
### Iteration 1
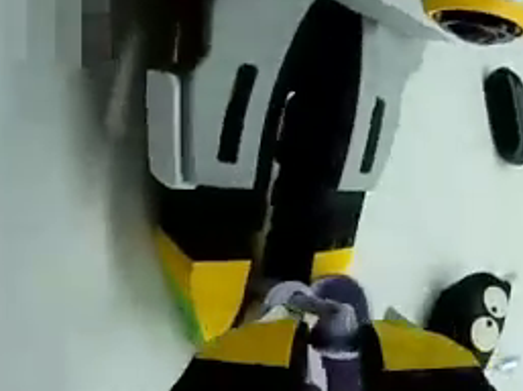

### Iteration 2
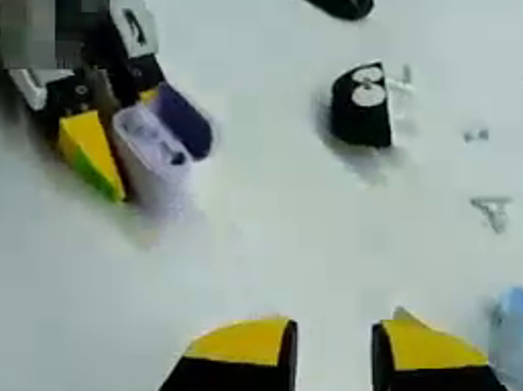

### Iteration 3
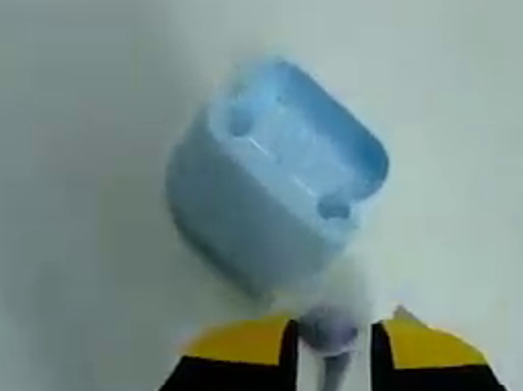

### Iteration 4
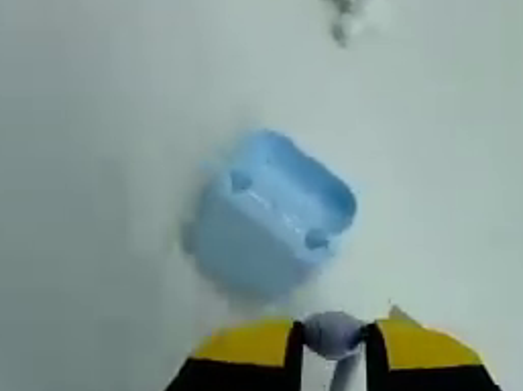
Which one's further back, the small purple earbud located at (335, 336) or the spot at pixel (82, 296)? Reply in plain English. Of the small purple earbud located at (335, 336) and the spot at pixel (82, 296), the more remote from the camera is the spot at pixel (82, 296).
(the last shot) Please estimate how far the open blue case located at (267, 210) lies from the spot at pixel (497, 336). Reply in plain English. The open blue case located at (267, 210) and the spot at pixel (497, 336) are 119 millimeters apart.
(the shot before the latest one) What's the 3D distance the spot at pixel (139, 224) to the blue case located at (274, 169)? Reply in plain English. Between the spot at pixel (139, 224) and the blue case located at (274, 169), the distance is 55 millimeters.
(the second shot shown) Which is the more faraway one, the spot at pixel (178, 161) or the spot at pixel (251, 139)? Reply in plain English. From the camera's viewpoint, the farther of the spot at pixel (178, 161) and the spot at pixel (251, 139) is the spot at pixel (251, 139).
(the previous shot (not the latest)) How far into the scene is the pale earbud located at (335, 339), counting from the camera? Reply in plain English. The camera sees the pale earbud located at (335, 339) at a depth of 125 millimeters.
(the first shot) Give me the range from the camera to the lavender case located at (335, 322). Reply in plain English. The lavender case located at (335, 322) appears at a camera distance of 123 millimeters.
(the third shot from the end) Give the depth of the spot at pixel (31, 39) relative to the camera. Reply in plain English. Seen from the camera, the spot at pixel (31, 39) lies at a depth of 179 millimeters.
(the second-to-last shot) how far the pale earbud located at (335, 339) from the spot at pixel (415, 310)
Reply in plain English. The real-world distance between the pale earbud located at (335, 339) and the spot at pixel (415, 310) is approximately 30 millimeters.
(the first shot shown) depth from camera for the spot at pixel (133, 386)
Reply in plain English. From the lens, the spot at pixel (133, 386) is about 136 millimeters away.
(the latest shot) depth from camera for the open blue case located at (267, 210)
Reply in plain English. From the lens, the open blue case located at (267, 210) is about 137 millimeters away.
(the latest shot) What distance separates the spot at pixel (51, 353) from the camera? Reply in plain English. The distance between the lens and the spot at pixel (51, 353) is 157 millimeters.
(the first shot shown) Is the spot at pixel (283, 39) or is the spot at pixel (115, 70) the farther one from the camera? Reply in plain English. Measured from the camera, the farther of the spot at pixel (283, 39) and the spot at pixel (115, 70) is the spot at pixel (115, 70).
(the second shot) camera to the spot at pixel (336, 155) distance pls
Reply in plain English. The picture puts the spot at pixel (336, 155) at a depth of 270 millimeters.
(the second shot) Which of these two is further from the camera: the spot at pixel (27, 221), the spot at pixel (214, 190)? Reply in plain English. Comparing how far the spot at pixel (27, 221) and the spot at pixel (214, 190) are from the camera, the farther is the spot at pixel (214, 190).
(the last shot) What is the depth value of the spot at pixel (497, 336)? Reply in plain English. The spot at pixel (497, 336) is at a depth of 163 millimeters.
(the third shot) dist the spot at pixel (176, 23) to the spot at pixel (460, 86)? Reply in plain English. Straight-line distance, the spot at pixel (176, 23) to the spot at pixel (460, 86): 97 millimeters.
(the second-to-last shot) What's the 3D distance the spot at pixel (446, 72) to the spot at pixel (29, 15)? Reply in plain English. A string stretched from the spot at pixel (446, 72) to the spot at pixel (29, 15) would measure 152 millimeters.
